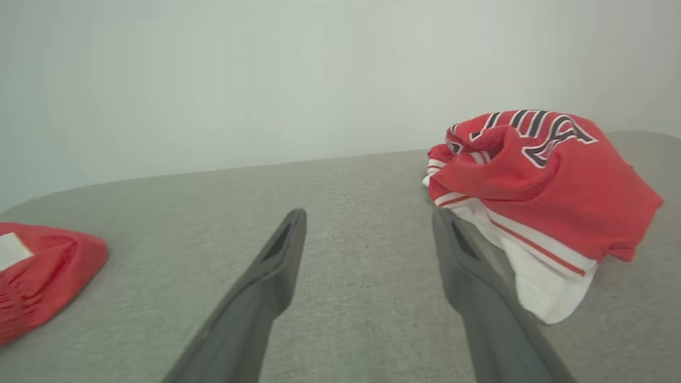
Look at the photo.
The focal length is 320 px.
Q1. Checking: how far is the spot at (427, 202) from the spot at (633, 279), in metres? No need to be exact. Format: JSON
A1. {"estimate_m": 0.18}

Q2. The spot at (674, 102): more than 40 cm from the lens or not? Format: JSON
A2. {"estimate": true}

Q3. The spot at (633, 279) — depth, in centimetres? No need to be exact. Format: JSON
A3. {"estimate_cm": 21}

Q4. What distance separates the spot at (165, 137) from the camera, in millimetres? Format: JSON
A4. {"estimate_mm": 557}

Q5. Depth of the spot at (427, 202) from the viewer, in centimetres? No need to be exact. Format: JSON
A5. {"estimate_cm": 31}

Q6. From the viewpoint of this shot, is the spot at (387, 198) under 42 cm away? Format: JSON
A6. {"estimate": true}

